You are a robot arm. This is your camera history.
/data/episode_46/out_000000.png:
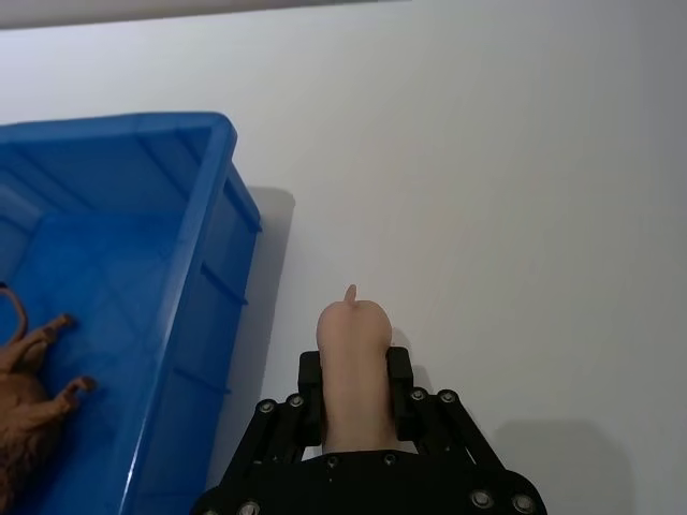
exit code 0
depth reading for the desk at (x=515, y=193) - 0.239 m
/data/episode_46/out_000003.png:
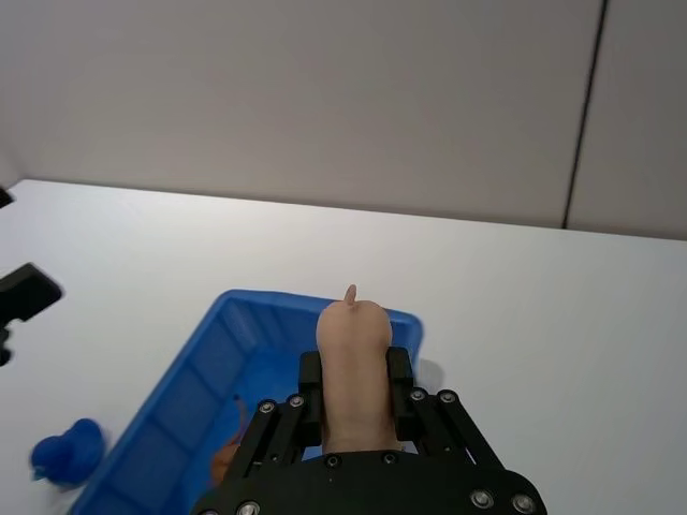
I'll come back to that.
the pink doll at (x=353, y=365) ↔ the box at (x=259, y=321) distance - 0.226 m
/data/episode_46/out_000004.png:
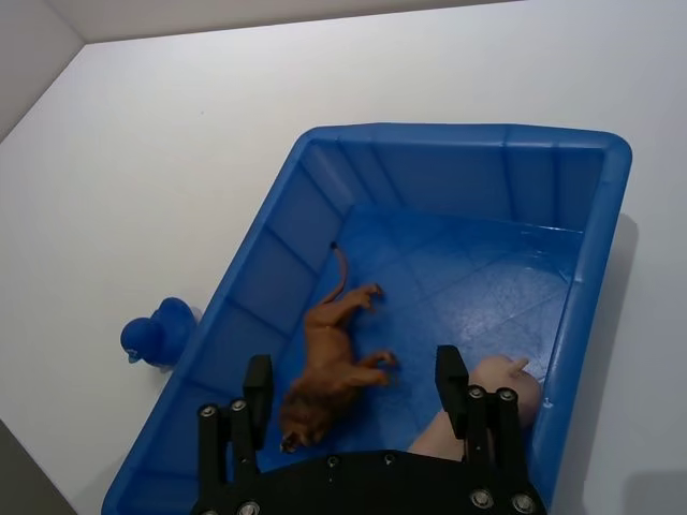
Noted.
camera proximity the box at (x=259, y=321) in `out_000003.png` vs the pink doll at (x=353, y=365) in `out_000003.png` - the pink doll
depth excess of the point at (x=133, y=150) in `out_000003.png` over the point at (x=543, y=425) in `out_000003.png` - 0.350 m
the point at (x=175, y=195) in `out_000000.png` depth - 0.250 m
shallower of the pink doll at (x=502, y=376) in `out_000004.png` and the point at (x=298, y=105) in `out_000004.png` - the pink doll at (x=502, y=376) in `out_000004.png`
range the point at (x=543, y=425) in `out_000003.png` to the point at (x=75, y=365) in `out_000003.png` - 0.449 m
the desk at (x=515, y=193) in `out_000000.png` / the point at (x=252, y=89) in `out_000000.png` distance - 0.204 m
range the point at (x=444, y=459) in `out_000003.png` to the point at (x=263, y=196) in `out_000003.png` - 0.518 m
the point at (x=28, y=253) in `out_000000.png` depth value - 0.270 m
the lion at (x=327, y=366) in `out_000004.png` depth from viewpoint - 0.232 m
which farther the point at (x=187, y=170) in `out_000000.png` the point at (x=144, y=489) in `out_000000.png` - the point at (x=187, y=170) in `out_000000.png`
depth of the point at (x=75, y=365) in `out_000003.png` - 0.443 m
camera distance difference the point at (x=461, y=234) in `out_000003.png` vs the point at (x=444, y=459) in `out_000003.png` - 0.336 m
